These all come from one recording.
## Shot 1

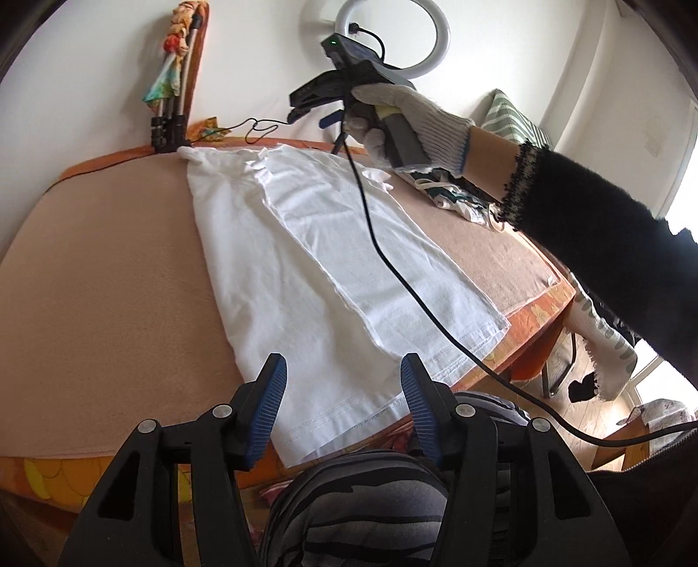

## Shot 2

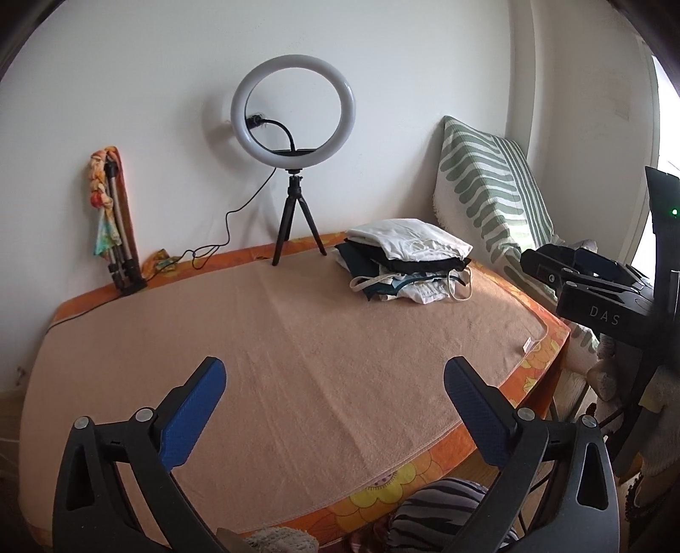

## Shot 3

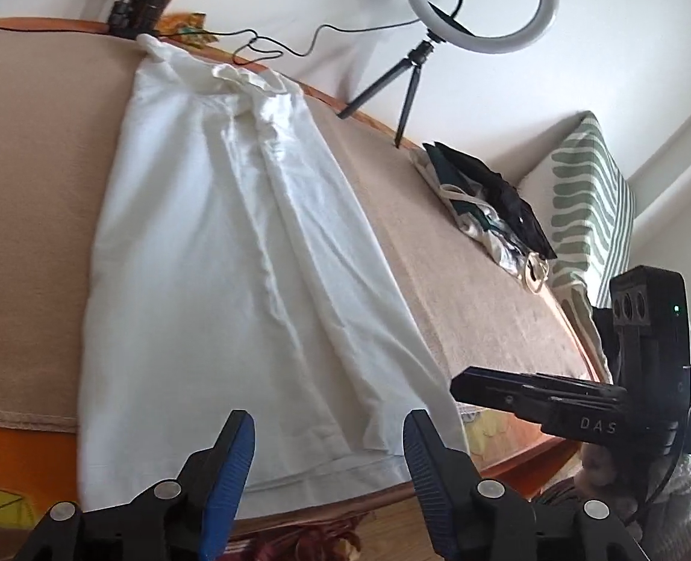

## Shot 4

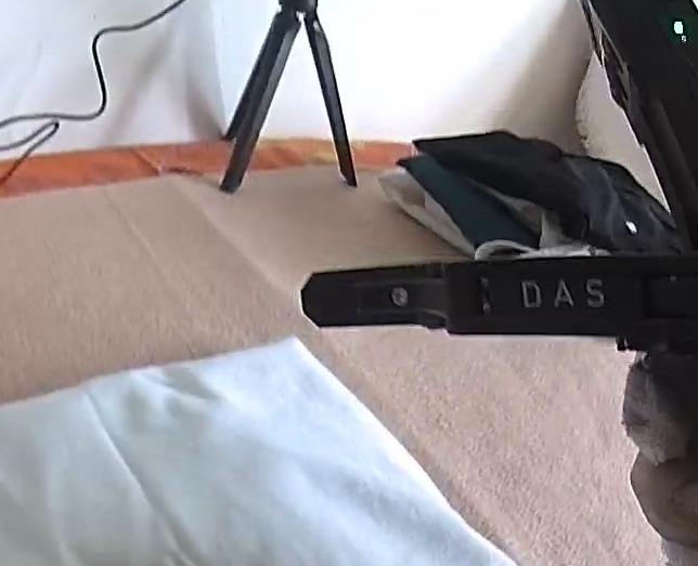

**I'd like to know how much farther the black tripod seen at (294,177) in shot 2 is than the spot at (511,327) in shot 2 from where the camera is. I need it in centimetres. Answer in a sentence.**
The camera's distance to the black tripod seen at (294,177) in shot 2 is greater than its distance to the spot at (511,327) in shot 2 by 10.2cm.

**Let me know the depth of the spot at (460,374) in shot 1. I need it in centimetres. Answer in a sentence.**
The range from the camera to the spot at (460,374) in shot 1 is 23.1cm.

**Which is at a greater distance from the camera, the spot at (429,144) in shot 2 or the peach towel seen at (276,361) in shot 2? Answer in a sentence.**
Looking at the spot at (429,144) in shot 2 and the peach towel seen at (276,361) in shot 2, the one further back is the spot at (429,144) in shot 2.

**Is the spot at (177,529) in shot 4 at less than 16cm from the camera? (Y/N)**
N

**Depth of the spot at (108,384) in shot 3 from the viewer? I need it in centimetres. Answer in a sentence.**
The spot at (108,384) in shot 3 lies at roughly 12.3cm from the camera.

